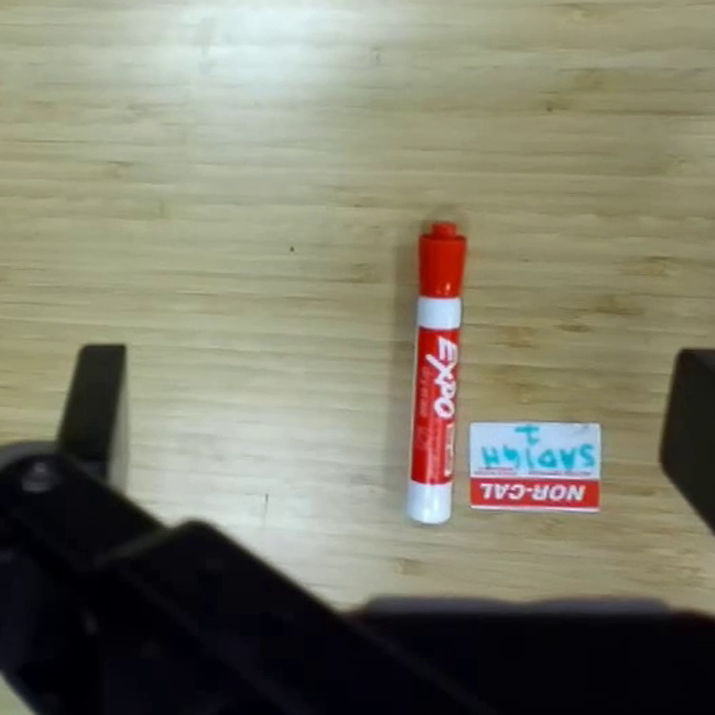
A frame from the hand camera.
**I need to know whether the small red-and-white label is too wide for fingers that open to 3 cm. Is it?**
yes

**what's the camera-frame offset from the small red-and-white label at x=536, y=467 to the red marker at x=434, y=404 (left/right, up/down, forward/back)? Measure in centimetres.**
left: 4.6; up: 2.8; back: 1.9

